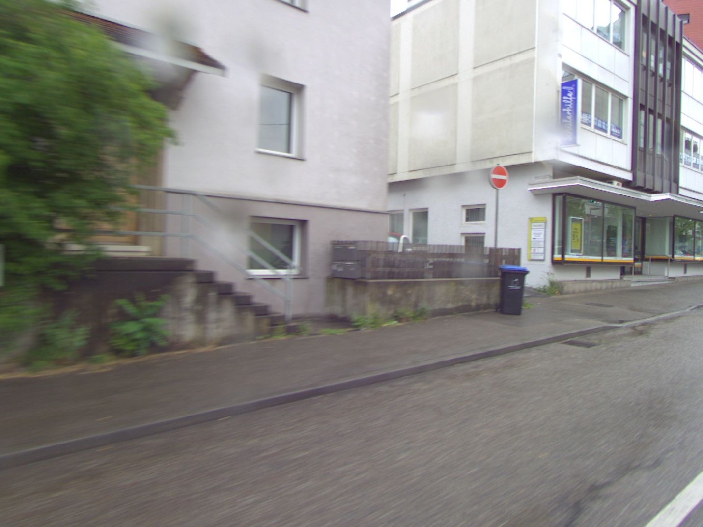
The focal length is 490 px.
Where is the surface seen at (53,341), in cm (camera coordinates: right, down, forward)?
(-342, 86, 565)

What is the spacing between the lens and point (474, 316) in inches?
404

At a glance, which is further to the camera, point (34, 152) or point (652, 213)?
point (652, 213)

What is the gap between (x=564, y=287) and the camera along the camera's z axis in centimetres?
1548

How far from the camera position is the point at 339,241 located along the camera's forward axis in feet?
32.3

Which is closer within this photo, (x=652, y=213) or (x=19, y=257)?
(x=19, y=257)

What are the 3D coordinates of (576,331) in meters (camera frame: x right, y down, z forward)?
(4.09, 1.19, 8.88)

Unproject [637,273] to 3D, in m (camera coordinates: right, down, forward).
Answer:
(12.17, 0.41, 20.69)

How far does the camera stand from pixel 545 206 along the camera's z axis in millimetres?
16076

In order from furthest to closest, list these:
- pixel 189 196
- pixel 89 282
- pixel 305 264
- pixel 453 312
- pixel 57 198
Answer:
pixel 453 312 → pixel 305 264 → pixel 189 196 → pixel 89 282 → pixel 57 198

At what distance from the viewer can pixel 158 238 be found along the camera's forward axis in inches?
312

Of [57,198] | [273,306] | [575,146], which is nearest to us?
[57,198]

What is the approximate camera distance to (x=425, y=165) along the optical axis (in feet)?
64.3

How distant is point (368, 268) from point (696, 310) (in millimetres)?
9542

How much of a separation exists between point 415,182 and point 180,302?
50.5 ft

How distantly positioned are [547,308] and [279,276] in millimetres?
6887

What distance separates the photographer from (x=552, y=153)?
15341mm

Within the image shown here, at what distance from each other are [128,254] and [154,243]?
0.45m

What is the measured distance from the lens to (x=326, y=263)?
9.98m

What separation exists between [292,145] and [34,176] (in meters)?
5.18

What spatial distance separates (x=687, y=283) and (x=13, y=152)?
23.3 meters

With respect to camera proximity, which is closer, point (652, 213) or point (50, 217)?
point (50, 217)

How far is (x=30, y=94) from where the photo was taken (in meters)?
4.16
